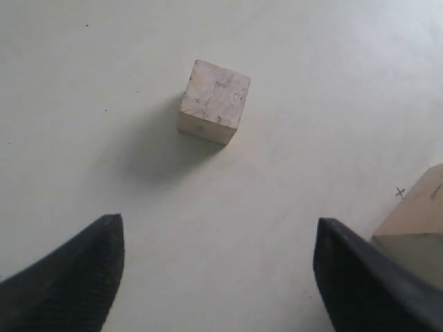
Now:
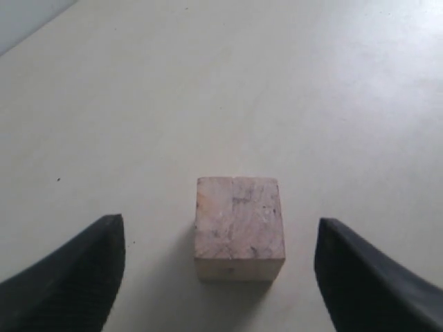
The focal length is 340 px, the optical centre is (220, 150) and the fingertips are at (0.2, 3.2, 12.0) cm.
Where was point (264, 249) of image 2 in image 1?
[226, 120]
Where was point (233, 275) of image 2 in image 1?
[201, 132]
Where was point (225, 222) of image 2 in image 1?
[206, 95]
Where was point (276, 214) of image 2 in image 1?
[241, 101]
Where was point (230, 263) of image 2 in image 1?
[202, 122]
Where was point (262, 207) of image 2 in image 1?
[234, 93]
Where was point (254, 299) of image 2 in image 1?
[208, 154]
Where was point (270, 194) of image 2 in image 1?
[242, 87]
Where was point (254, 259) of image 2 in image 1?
[217, 124]
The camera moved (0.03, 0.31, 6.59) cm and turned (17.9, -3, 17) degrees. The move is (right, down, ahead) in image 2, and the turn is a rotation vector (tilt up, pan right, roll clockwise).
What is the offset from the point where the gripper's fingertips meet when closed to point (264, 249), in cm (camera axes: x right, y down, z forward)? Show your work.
In image 1: (226, 120)
Lens distortion: small
With the camera's turn undone = (226, 120) rotated by (-17.9, 3, -17) degrees = (251, 223)
Shift in y = 223 - 249 = -26 px
Pixels from centre = 223 - 150 = 73 px
Depth = (focal length × move down - pixels from centre × move ahead) / shift = (340 × 0.31 - 73 × 6.59) / (-26) = (105.4 - 481.07) / (-26) = -375.67 / (-26) = 14.4 cm
Right of the camera = (x - centre x) × depth / focal length = (264 - 220) × 14.4 / 340 = 1.9 cm
Down from the camera = (y - centre y) × depth / focal length = (249 - 150) × 14.4 / 340 = 4.2 cm
From the fingertips = (right, down, depth) - fingertips = (1.9, 4.2, 14.4) - (0.2, 3.2, 12.0) = (1.7, 1.0, 2.4) cm
Would the fingertips close on that exact spot? no
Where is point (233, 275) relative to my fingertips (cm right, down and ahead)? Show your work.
In image 1: (201, 132)
Lens distortion: small
With the camera's turn undone = (201, 132) rotated by (-17.9, 3, -17) degrees = (230, 243)
Shift in y = 243 - 275 = -32 px
Pixels from centre = 243 - 150 = 93 px
Depth = (focal length × move down - pixels from centre × move ahead) / shift = (340 × 0.31 - 93 × 6.59) / (-32) = (105.4 - 612.87) / (-32) = -507.47 / (-32) = 15.9 cm
Right of the camera = (x - centre x) × depth / focal length = (233 - 220) × 15.9 / 340 = 0.6 cm
Down from the camera = (y - centre y) × depth / focal length = (275 - 150) × 15.9 / 340 = 5.8 cm
From the fingertips = (right, down, depth) - fingertips = (0.6, 5.8, 15.9) - (0.2, 3.2, 12.0) = (0.4, 2.6, 3.9) cm
Would the fingertips close on that exact spot? no
